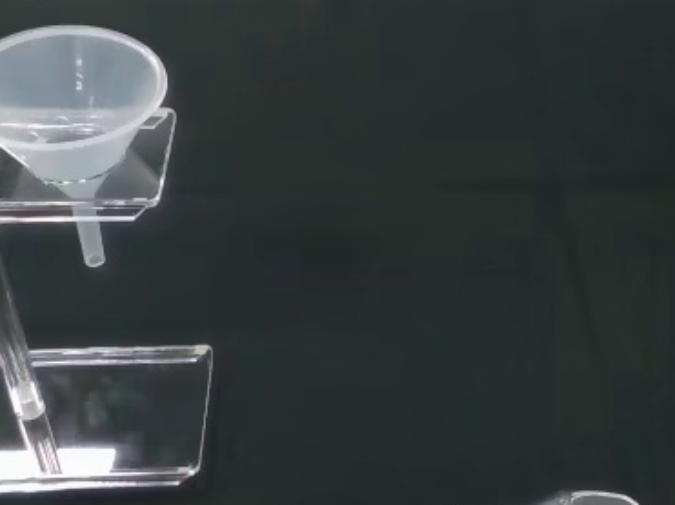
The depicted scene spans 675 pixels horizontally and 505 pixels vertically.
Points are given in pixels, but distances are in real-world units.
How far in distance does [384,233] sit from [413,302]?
7.1 cm

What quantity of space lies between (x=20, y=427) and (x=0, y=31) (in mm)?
461

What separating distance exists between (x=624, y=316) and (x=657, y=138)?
8.05 inches

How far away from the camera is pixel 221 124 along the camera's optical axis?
34.30 inches

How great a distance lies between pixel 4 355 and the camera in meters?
0.610

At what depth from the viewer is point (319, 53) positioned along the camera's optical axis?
0.951 metres

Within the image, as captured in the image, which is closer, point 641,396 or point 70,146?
point 70,146

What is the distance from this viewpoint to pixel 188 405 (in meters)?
0.654

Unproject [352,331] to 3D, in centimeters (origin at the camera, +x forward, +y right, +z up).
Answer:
(69.8, 0.9, -5.0)

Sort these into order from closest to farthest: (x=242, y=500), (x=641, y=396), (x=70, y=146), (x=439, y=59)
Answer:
(x=70, y=146) → (x=242, y=500) → (x=641, y=396) → (x=439, y=59)

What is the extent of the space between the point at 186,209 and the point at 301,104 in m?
0.154

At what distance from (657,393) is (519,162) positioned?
23.7 centimetres

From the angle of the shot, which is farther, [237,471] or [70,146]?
[237,471]

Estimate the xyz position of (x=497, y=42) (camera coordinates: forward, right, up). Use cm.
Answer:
(96.0, 13.9, 18.4)

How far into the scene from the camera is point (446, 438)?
632 millimetres

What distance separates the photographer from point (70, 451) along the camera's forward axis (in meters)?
0.631

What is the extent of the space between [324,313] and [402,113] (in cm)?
23.4

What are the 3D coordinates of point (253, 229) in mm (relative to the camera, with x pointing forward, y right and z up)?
(774, -58, 16)

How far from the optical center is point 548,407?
648mm

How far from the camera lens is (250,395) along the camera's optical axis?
660 mm

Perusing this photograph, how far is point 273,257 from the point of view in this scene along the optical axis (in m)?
0.753

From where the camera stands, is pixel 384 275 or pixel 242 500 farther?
pixel 384 275

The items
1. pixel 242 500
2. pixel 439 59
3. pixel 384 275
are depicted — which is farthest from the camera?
pixel 439 59
